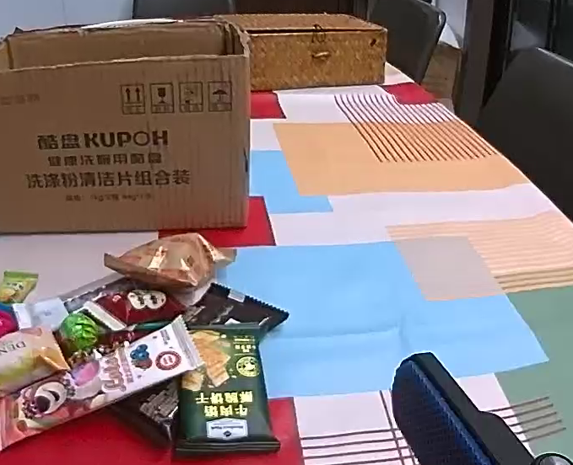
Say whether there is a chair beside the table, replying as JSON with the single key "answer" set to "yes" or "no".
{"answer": "yes"}
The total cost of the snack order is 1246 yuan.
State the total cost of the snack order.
1246 yuan
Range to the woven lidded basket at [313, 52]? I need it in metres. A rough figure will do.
0.76
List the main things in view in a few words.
cardboard box, woven basket, snack packets, patterned tablecloth, chairs
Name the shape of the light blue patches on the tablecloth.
rectangular
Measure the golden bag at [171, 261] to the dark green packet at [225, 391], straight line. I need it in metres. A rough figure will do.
0.10
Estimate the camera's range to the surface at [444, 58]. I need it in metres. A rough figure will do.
2.11
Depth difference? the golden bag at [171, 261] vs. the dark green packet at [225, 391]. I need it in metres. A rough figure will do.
0.07
